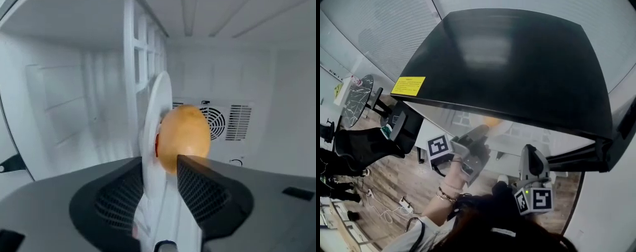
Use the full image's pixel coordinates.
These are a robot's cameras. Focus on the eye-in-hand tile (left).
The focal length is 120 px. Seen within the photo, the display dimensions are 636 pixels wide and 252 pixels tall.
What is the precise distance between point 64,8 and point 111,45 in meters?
0.141

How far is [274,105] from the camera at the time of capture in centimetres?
19.2

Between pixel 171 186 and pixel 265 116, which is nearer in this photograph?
pixel 265 116

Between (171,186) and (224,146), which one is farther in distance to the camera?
(171,186)

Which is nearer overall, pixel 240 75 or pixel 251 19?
pixel 251 19

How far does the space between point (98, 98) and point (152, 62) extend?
18.4cm

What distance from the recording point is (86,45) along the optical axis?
0.173 metres

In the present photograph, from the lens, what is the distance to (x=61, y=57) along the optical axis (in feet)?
0.501

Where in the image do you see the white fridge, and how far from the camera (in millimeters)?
(66,106), 190 millimeters

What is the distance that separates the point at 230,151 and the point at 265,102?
0.135 m

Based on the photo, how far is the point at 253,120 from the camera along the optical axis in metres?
0.230

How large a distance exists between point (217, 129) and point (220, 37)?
0.606 feet

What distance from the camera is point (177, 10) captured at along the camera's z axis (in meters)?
0.076

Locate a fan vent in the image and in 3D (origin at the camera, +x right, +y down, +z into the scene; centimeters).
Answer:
[221,123], at (13.4, -0.2, 24.8)

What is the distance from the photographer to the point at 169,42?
0.193 metres

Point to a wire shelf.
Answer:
(141, 51)

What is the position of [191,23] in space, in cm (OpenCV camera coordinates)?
(3.7, -11.3, 10.6)

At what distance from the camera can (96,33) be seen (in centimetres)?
12.5

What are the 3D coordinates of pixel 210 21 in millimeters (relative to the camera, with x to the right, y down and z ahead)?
(57, -107, 95)

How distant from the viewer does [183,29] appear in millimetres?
127
